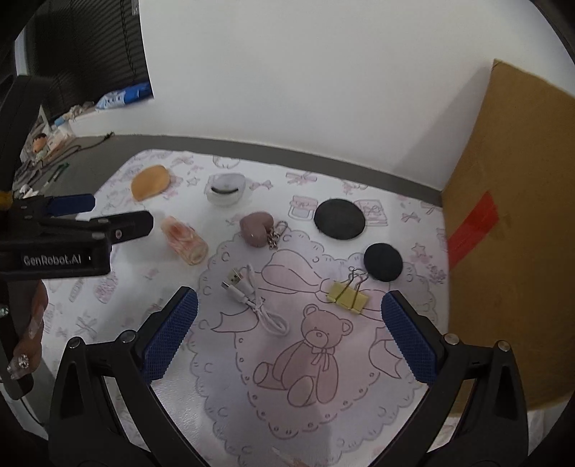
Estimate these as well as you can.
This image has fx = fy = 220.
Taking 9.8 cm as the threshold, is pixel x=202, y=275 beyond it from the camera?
Yes

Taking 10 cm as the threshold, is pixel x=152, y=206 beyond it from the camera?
Yes

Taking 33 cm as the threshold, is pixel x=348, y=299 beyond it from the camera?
No

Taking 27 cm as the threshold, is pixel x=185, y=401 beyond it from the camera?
No

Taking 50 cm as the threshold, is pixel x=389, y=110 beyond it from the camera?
No

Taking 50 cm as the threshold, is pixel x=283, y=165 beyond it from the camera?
No

